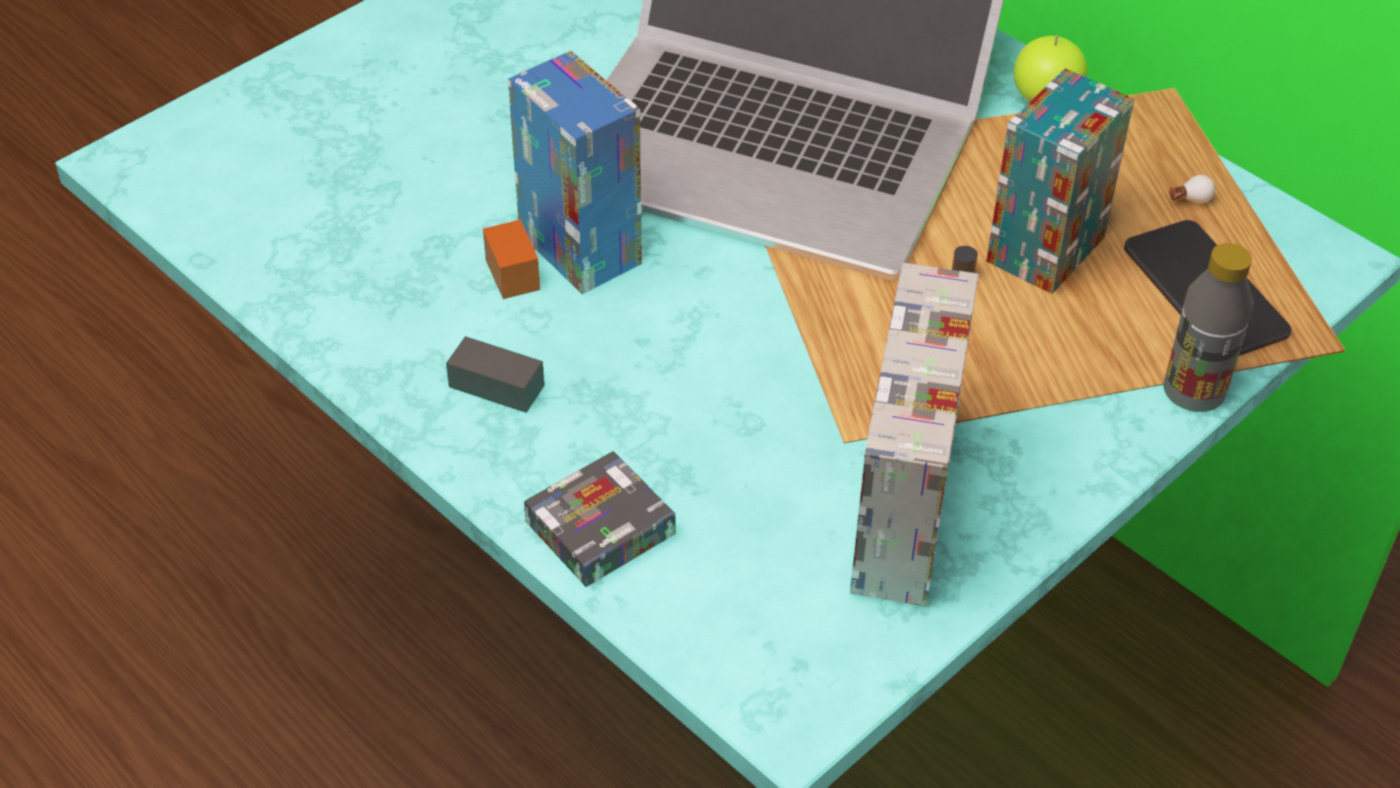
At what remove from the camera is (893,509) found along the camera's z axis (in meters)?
1.40

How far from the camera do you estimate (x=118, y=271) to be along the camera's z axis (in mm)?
2956

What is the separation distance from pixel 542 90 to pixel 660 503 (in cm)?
35.3

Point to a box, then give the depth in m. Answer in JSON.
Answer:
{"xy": [577, 170], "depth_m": 1.591}

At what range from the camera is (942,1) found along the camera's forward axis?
181.0 centimetres

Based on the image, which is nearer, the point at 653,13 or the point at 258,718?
the point at 653,13

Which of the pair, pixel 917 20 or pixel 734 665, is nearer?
pixel 734 665

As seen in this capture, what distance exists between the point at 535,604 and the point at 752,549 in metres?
1.08

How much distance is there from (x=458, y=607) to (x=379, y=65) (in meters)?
0.87

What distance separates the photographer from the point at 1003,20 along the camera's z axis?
7.500 feet

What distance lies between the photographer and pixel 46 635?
2511 millimetres

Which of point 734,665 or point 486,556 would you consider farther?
point 486,556

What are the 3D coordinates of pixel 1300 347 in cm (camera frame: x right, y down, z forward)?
(49.4, -3.8, 165.7)

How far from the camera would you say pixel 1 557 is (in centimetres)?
259.4

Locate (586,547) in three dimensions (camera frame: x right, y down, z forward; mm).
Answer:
(-83, 112, 1475)

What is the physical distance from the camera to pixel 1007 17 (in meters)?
2.28

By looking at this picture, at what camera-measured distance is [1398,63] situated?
6.313 ft

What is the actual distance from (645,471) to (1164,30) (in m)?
0.89
